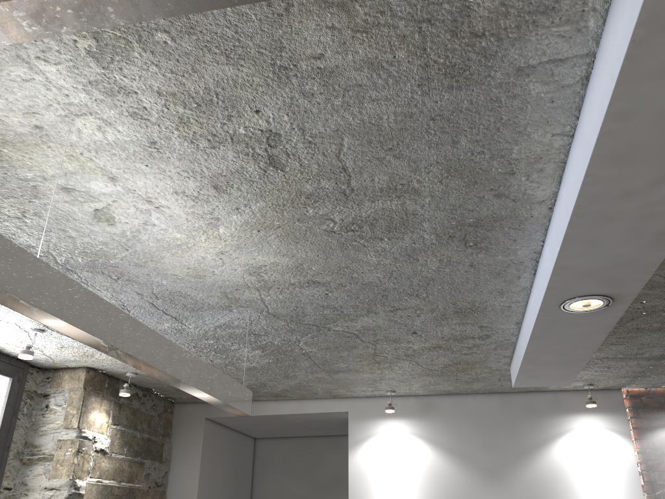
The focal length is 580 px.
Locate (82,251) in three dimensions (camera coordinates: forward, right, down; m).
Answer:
(2.30, -1.00, 0.01)

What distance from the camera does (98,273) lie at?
2513 millimetres

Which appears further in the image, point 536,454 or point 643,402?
point 536,454

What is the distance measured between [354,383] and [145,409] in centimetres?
172

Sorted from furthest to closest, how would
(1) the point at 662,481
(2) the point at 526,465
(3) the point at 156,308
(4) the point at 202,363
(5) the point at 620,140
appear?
(2) the point at 526,465 > (1) the point at 662,481 > (3) the point at 156,308 > (4) the point at 202,363 > (5) the point at 620,140

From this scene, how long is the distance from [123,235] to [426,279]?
127 centimetres

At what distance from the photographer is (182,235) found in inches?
85.3

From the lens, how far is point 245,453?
19.7ft

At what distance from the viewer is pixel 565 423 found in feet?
14.7

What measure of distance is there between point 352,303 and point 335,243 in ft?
2.18

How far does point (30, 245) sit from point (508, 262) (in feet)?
6.27

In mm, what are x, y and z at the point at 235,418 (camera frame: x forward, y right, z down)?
(5133, -865, 1502)

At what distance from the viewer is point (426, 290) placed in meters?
2.65

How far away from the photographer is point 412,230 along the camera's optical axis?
6.93 ft

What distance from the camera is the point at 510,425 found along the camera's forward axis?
4.56m

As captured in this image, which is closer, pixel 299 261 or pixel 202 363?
pixel 202 363

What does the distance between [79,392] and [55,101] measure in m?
2.98

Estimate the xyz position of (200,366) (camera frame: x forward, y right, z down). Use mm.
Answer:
(2204, -503, 449)

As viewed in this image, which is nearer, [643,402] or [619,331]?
[619,331]

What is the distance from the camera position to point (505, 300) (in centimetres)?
276

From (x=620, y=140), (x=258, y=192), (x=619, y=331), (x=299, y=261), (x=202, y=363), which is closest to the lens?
(x=620, y=140)

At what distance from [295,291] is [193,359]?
26.5 inches

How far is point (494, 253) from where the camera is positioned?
229 cm
